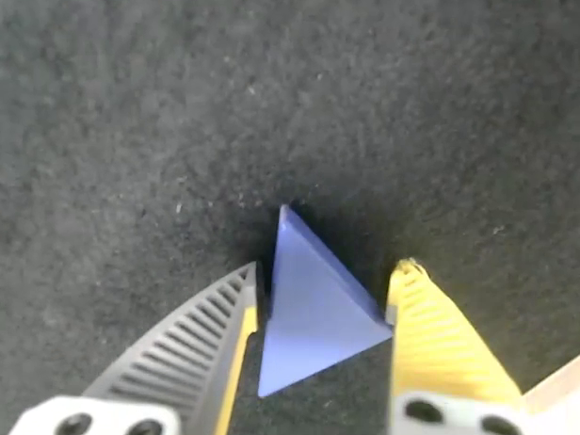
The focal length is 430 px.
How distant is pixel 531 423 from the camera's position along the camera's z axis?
7.3 centimetres

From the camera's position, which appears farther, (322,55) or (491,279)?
(491,279)

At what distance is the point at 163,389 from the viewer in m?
0.082

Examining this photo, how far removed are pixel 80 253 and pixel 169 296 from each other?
0.084 ft

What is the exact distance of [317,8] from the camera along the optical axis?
8.3 cm

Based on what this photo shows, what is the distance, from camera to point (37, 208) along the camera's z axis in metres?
0.106

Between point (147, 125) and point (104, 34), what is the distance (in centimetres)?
2.0

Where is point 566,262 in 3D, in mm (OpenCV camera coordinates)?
(73, 12, 116)

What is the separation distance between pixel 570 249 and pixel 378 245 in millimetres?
50

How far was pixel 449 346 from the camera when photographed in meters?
0.093

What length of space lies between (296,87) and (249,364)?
0.283 ft

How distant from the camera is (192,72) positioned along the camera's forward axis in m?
0.088

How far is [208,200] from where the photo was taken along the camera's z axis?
0.105 metres

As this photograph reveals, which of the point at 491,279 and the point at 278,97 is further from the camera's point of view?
the point at 491,279

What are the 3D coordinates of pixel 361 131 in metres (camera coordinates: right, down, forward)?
(0.016, -0.020, 0.097)

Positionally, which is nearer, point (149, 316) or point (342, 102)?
point (342, 102)

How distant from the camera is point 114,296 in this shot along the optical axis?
0.120m
